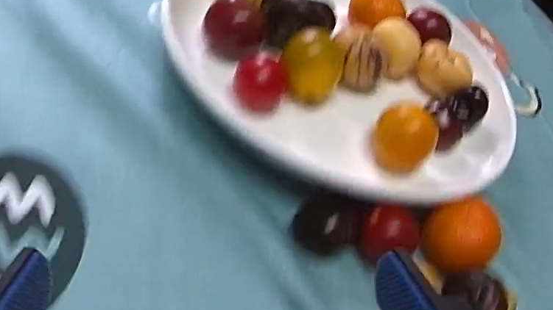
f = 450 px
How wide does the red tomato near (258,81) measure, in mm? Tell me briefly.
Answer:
For the red tomato near (258,81), the width is 29 millimetres.
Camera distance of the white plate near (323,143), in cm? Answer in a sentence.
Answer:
In camera coordinates, the white plate near (323,143) has a depth of 25.2 centimetres.
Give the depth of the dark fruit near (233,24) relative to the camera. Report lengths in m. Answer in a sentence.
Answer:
The distance between the lens and the dark fruit near (233,24) is 0.264 metres.
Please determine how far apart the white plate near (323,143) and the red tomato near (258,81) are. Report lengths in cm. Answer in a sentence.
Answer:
In the real scene, the white plate near (323,143) and the red tomato near (258,81) are separated by 5.3 centimetres, point to point.
